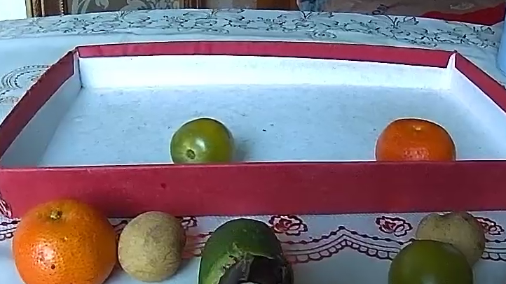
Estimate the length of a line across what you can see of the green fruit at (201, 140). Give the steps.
Real span ~ 3.3 cm
Endpoints: (170, 140), (233, 140)
Span in the image = 233 - 170 = 63 px
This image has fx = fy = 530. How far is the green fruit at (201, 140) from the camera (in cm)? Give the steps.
Depth = focal length * real span / span in the image = 530 * 3.3 / 63 = 27.8 cm
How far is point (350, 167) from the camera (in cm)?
23.9
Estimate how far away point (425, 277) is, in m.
0.18
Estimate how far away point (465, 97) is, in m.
0.39
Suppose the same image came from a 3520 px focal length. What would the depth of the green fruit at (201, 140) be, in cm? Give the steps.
Depth = focal length * real span / span in the image = 3520 * 3.3 / 63 = 184.4 cm
